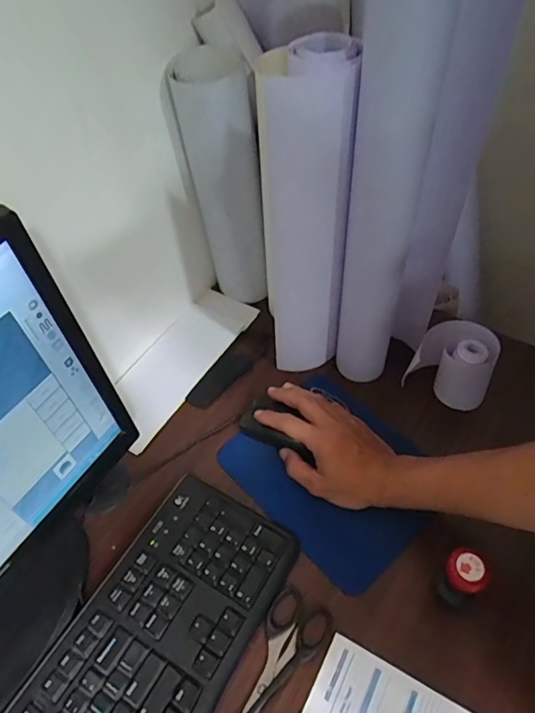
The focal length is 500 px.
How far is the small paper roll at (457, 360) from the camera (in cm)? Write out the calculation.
Edge pixels: (477, 323), (440, 402)
Actual size ≈ 10.6 cm
Apparent size = √((477 − 440)² + (402 − 323)²) = 87 px
Depth = focal length × actual size / apparent size = 500 × 10.6 / 87 = 60.9 cm
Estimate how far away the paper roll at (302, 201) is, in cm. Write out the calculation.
Edge pixels: (306, 36), (306, 369)
Actual size ≈ 36.1 cm
Apparent size = 369 − 36 = 333 px
Depth = focal length × actual size / apparent size = 500 × 36.1 / 333 = 54.2 cm
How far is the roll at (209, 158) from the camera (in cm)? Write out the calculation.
Edge pixels: (199, 45), (239, 302)
Actual size ≈ 32.4 cm
Apparent size = √((239 − 199)² + (302 − 45)²) = 260 px
Depth = focal length × actual size / apparent size = 500 × 32.4 / 260 = 62.3 cm
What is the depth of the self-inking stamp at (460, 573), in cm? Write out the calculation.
Edge pixels: (473, 550), (452, 607)
Actual size ≈ 5.5 cm
Apparent size = √((473 − 452)² + (607 − 550)²) = 61 px
Depth = focal length × actual size / apparent size = 500 × 5.5 / 61 = 45.1 cm
